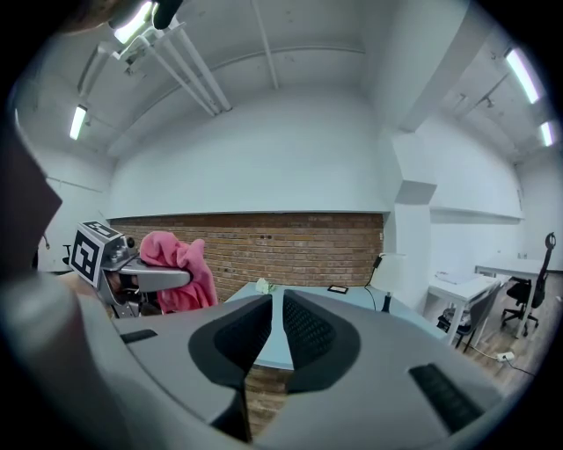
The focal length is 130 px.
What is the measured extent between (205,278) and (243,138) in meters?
1.39

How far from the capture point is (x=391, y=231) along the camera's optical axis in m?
0.90

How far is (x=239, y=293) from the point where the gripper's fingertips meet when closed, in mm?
990

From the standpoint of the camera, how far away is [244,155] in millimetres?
1144

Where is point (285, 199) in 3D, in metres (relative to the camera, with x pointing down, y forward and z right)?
(-0.202, 1.055, 0.032)

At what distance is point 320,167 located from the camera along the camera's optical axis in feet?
3.37

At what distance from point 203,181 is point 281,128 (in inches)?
36.43

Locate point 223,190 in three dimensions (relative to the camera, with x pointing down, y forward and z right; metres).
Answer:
(-0.315, 1.155, -0.544)

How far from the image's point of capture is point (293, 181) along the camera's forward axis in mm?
1054

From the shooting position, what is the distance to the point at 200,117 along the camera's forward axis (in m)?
1.33

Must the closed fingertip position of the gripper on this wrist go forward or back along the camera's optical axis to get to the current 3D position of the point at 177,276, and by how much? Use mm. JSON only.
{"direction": "forward", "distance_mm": 44}

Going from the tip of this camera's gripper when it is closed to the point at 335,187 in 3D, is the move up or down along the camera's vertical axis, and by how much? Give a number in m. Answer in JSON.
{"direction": "up", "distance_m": 0.345}

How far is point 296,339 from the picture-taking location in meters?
0.08

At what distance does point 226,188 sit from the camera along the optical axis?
3.773 ft

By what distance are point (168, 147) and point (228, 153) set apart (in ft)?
3.82

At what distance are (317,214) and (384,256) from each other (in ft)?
2.23

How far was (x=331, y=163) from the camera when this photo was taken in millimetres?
1016

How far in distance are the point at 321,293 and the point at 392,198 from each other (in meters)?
0.94

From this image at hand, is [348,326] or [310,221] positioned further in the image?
[310,221]

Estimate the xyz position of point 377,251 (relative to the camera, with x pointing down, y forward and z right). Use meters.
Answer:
(0.248, 1.019, 0.858)

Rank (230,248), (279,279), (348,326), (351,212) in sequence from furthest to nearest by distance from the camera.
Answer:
1. (230,248)
2. (279,279)
3. (351,212)
4. (348,326)

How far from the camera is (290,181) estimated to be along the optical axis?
1.06 m

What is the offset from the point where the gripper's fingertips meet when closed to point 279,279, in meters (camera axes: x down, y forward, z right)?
(0.450, 1.033, -0.013)

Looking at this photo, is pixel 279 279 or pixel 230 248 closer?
pixel 279 279

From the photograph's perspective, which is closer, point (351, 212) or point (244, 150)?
point (351, 212)

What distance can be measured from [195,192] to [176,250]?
133.2cm

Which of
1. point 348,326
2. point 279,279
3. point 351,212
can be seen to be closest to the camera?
point 348,326
